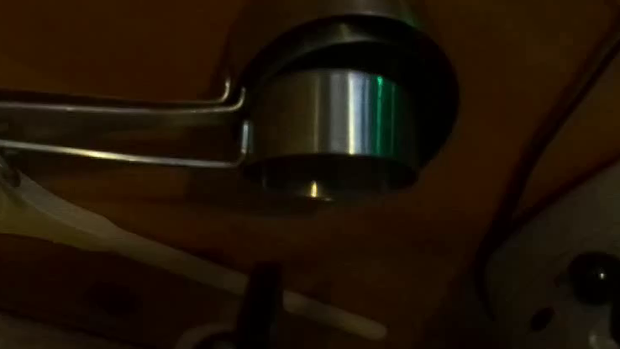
What's the camera's distance to the spot at (420, 234)? Use centimeters. Answer in a sentence. The distance between the lens and the spot at (420, 234) is 33.1 cm.
what is distance of the spot at (549, 155) to the camera
Use centimeters. Answer in a sentence. The distance between the lens and the spot at (549, 155) is 30.0 cm.
How far into the scene is the spot at (218, 293), counting from the camera? Use centimeters. Answer in a sentence. The spot at (218, 293) sits 34.6 cm from the camera.
How far is it from the spot at (405, 228) over to the spot at (218, 293)? Use centimeters. Answer in a sentence. The distance separating the spot at (405, 228) and the spot at (218, 293) is roughly 11.1 cm.
How far is the spot at (507, 251) from me, looking through this camera? Use centimeters. Answer in a sentence. The camera is separated from the spot at (507, 251) by 32.9 cm.
How far is the spot at (171, 228) from the spot at (549, 155)? Use centimeters. Answer in a sentence. The distance of the spot at (171, 228) from the spot at (549, 155) is about 19.0 cm.
Checking: how far is the spot at (405, 228) from my camera right now? Use centimeters. Answer in a sentence. From where the picture was taken, the spot at (405, 228) is about 32.7 cm away.
